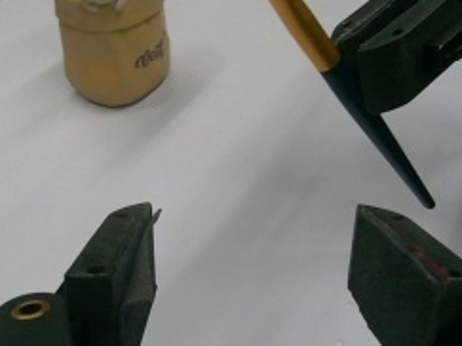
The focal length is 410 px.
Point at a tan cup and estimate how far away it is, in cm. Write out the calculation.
Position in the image: (113, 40)
Edge pixels: (63, 47), (168, 47)
Apparent span = 168 - 63 = 105 px
Physical span ≈ 7.7 cm
Depth = focal length · physical span / apparent span = 410 · 7.7 / 105 = 30.1 cm
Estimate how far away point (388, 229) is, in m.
0.077
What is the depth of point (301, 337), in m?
0.209
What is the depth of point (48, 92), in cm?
33.7
